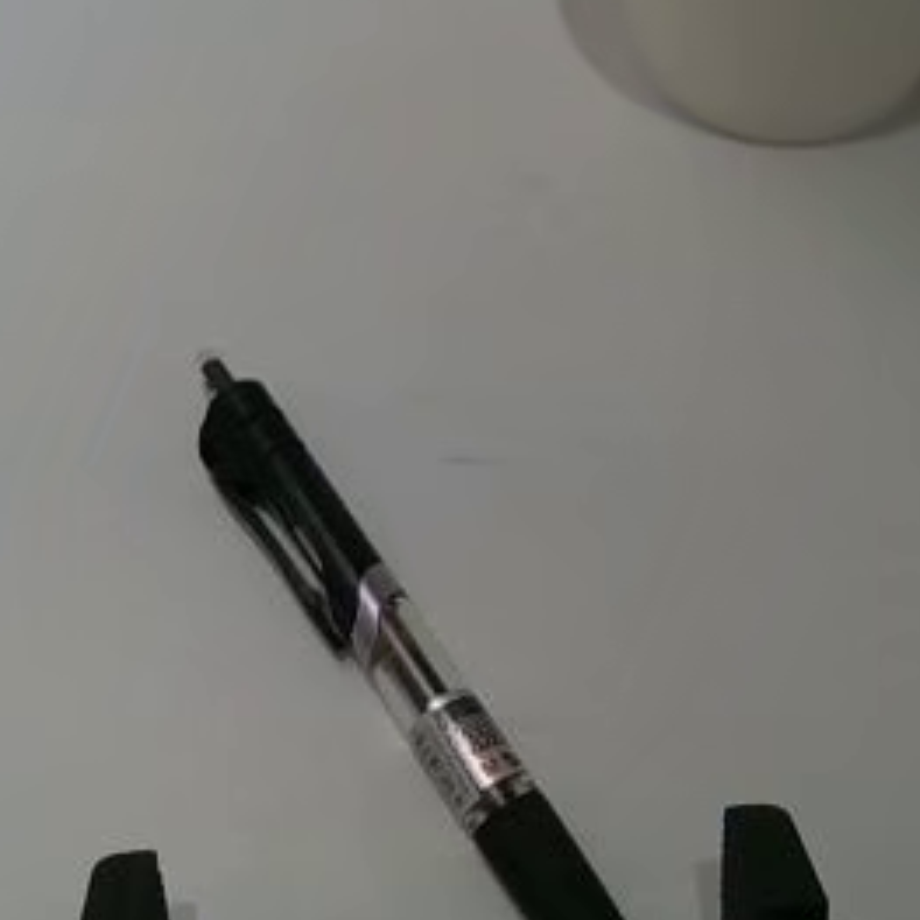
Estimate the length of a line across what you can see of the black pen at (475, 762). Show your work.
True size: about 1.4 cm
Edges: (435, 790), (508, 741)
Size in pixels = sqrt((508 - 435)^2 + (790 - 741)^2) = 88 px
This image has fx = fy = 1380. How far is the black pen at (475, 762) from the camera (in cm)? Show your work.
Depth = focal length * true size / size in pixels = 1380 * 1.4 / 88 = 22.0 cm
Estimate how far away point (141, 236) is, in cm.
29.0
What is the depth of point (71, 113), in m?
0.309
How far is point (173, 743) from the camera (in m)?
0.232
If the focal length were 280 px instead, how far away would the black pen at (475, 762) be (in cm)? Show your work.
Depth = focal length * true size / size in pixels = 280 * 1.4 / 88 = 4.5 cm
